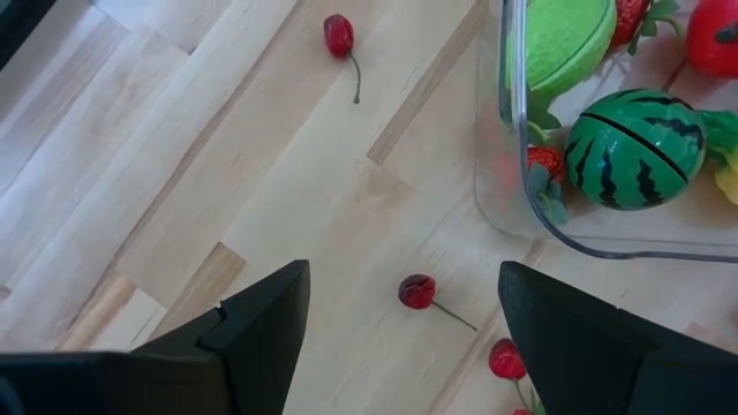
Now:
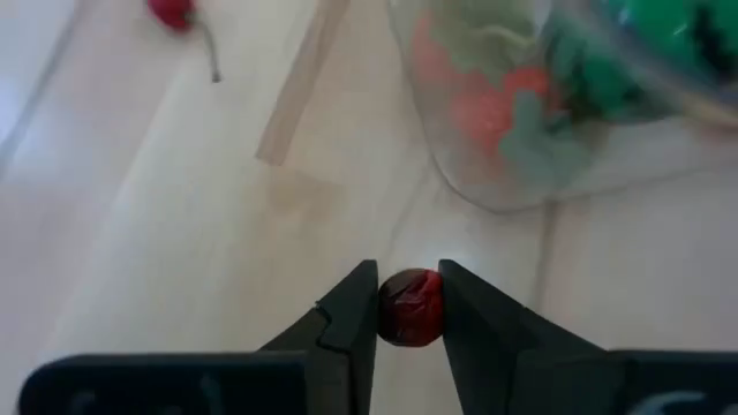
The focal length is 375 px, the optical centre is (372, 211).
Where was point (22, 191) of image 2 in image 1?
[228, 139]
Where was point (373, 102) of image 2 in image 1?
[447, 140]
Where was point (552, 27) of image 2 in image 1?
[568, 136]
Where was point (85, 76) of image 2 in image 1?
[276, 76]
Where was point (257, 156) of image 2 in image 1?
[367, 155]
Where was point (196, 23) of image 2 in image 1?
[351, 58]
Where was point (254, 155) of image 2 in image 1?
[365, 154]
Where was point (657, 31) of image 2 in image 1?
[618, 164]
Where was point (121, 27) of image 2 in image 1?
[303, 48]
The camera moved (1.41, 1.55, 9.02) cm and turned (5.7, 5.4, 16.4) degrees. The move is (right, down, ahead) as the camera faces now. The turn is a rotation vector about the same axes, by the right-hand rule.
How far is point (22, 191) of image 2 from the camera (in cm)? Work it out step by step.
Same point in image 1: (228, 139)
Lens distortion: small
With the camera's turn undone = (228, 139) rotated by (-5.7, -5.4, -16.4) degrees = (178, 224)
Disparity in x = 178 - 22 = 156 px
Pixels from centre = 178 - 372 = -194 px
Depth = (focal length × move right - pixels from centre × move ahead) / disparity = (375 × 1.41 - (-194) × 9.02) / 156 = (528.75 - (-1749.88)) / 156 = 2278.63 / 156 = 14.6 cm
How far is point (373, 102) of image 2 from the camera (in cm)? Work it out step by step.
Same point in image 1: (447, 140)
Lens distortion: small
With the camera's turn undone = (447, 140) rotated by (-5.7, -5.4, -16.4) degrees = (393, 165)
Disparity in y = 165 - 102 = 63 px
Pixels from centre = 165 - 211 = -46 px
Depth = (focal length × move down - pixels from centre × move ahead) / disparity = (375 × 1.55 - (-46) × 9.02) / 63 = (581.25 - (-414.92)) / 63 = 996.17 / 63 = 15.8 cm
